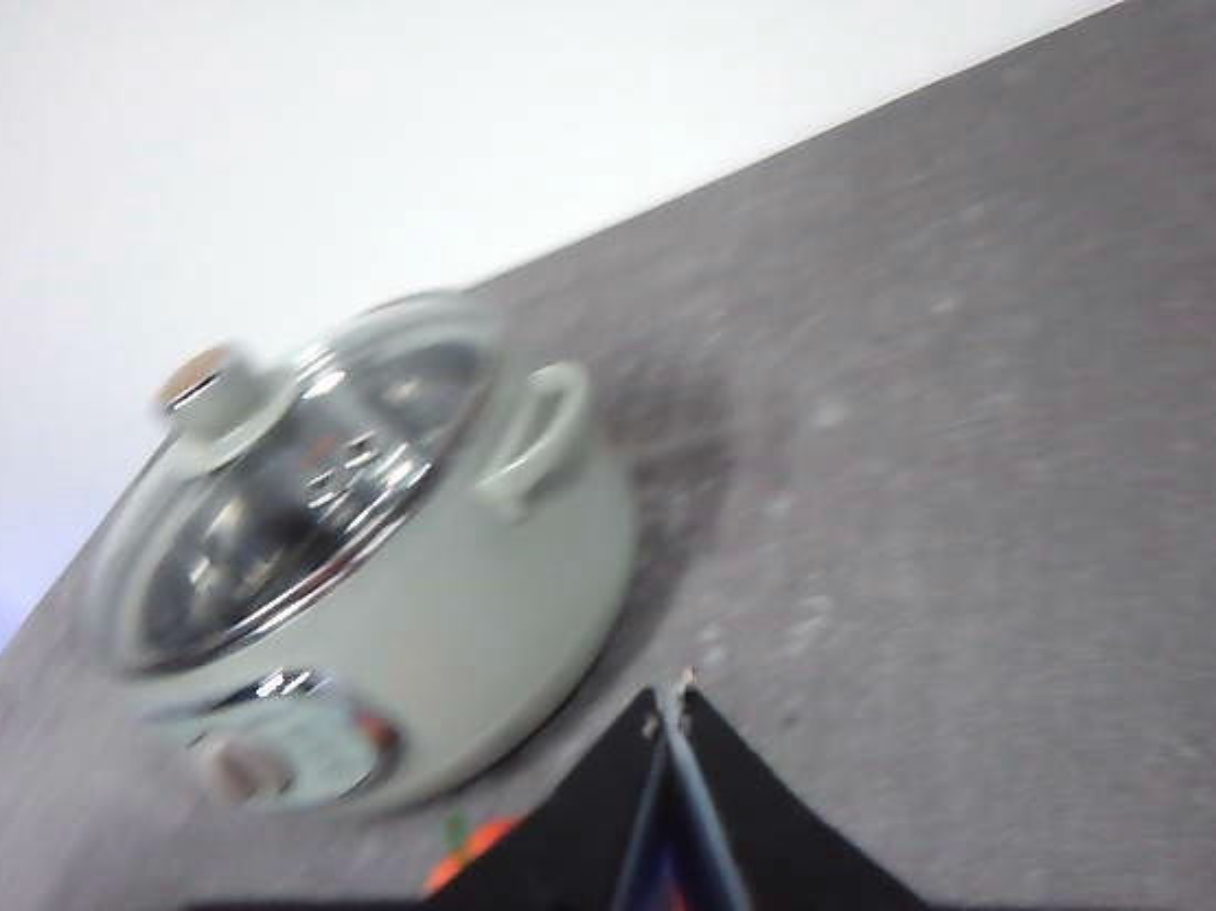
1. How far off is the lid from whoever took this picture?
51.9 cm.
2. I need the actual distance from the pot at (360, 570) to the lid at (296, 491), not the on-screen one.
Just about 17.5 cm.
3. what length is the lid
around 23.7 cm
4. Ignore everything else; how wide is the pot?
Just about 26.4 cm.
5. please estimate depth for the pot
About 36.7 cm.
